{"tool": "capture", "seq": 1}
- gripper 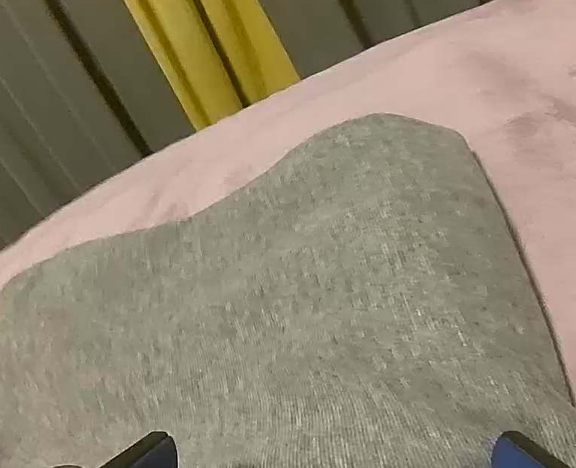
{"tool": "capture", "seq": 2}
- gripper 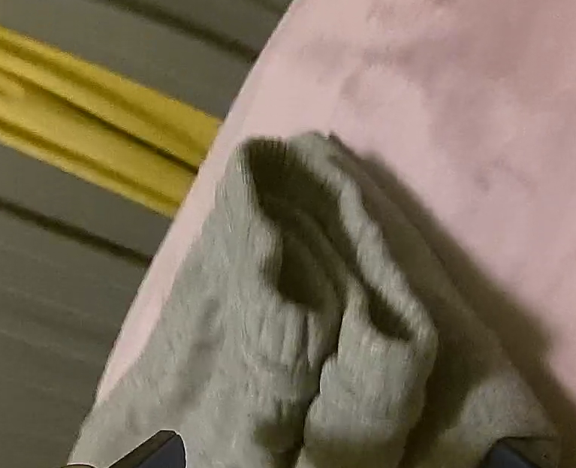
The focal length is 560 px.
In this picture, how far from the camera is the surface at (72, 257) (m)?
approximately 1.38 m
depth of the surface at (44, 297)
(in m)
approximately 1.40 m
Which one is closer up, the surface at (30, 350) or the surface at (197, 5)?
the surface at (197, 5)
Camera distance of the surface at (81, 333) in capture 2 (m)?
approximately 1.48 m
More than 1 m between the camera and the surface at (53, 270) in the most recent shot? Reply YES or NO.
YES
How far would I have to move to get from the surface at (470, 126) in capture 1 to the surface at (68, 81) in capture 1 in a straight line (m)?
approximately 1.20 m
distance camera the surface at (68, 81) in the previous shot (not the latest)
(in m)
approximately 1.27 m
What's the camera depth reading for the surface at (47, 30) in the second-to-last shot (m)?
approximately 1.19 m
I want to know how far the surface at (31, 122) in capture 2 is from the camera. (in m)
approximately 1.19 m
